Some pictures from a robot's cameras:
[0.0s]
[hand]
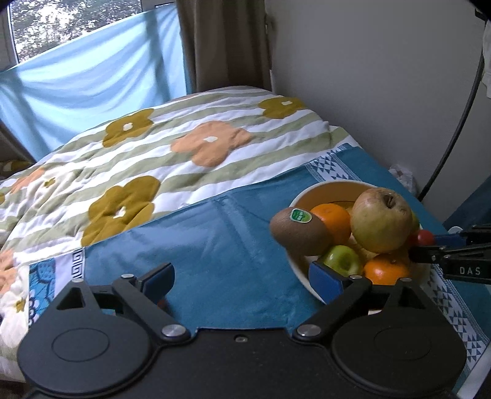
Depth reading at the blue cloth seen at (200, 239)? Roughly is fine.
294 mm.

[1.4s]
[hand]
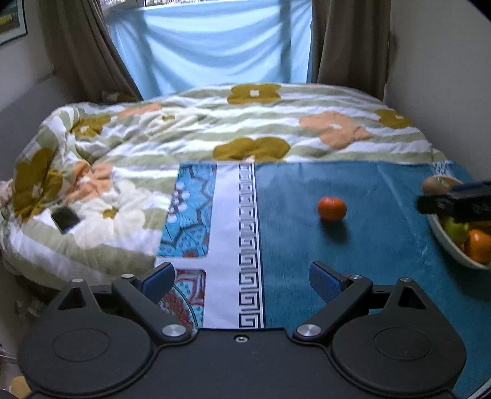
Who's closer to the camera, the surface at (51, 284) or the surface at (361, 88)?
Should be the surface at (51, 284).

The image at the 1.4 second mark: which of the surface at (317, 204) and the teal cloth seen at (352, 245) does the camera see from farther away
Looks like the surface at (317, 204).

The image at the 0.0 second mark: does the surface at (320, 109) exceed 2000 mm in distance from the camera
no

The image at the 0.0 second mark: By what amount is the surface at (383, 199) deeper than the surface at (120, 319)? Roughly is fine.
139 mm, approximately.

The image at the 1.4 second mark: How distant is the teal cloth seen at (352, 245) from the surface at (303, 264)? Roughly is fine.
Just about 73 mm.

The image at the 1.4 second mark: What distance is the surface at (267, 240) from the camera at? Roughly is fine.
Its depth is about 282 mm.

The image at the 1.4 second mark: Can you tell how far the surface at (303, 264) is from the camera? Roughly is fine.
The camera is 257 mm from the surface at (303, 264).

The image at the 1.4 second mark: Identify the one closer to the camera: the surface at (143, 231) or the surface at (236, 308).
Pretty sure it's the surface at (236, 308).

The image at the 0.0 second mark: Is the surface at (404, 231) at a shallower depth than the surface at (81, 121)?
yes

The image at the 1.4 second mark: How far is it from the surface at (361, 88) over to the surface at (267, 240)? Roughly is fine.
Somewhere around 1509 mm.

